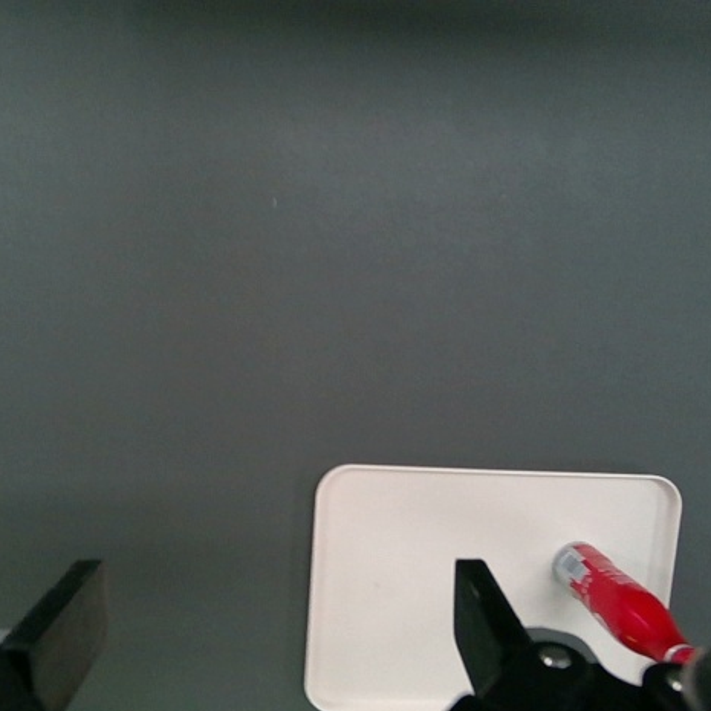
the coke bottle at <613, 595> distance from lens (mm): 509
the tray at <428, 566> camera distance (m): 0.60
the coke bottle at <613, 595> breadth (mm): 49
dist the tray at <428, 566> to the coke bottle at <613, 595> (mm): 170
